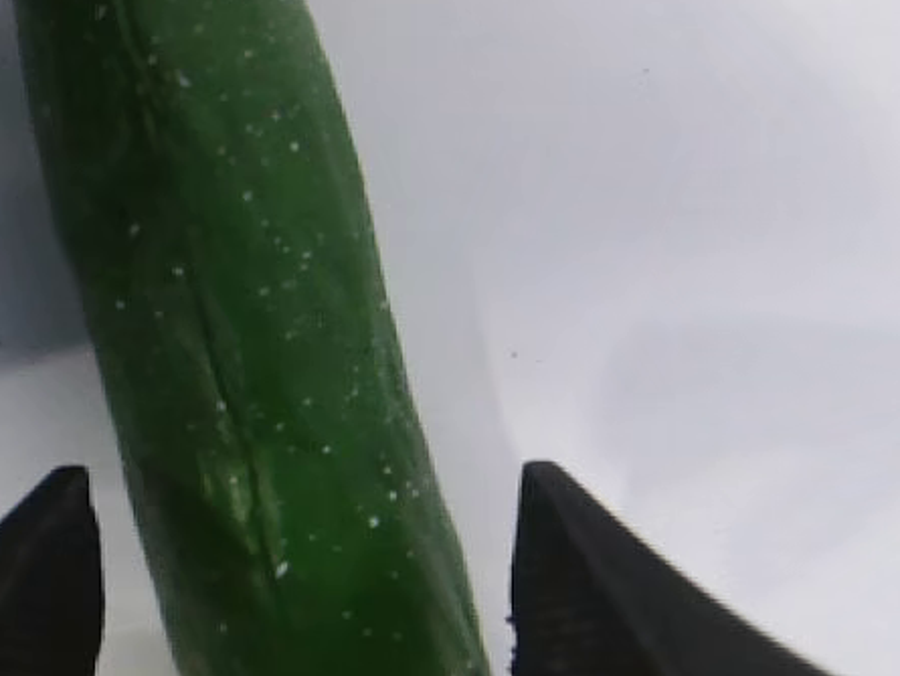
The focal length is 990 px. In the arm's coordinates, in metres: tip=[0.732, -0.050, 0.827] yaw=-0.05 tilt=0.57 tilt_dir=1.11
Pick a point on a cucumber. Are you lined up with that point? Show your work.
Cucumber: at (241, 379)
Going straight down, the gripper lands at: (304, 532)
Offset right in the picture ≈ -0.010 m
Offset up in the picture ≈ 0.019 m
Picture right, in the arm's axes = (cos(yaw), sin(yaw)) = (cos(-0.05), sin(-0.05)) = (0.999, -0.050)
Picture up, in the arm's axes = (-sin(yaw), cos(yaw)) = (0.050, 0.999)
Move = offset right × picture right + offset up × picture up = -0.010 × (0.999, -0.050) + 0.019 × (0.050, 0.999) = (-0.009, 0.019) m
Target = tip + move = (0.732, -0.050) + (-0.009, 0.019) = (0.723, -0.031) m
Distance to move = √((-0.009)² + 0.019²) = 0.021 m
Lined up (within 0.02 m)? 0.021 ≥ 0.02, so no
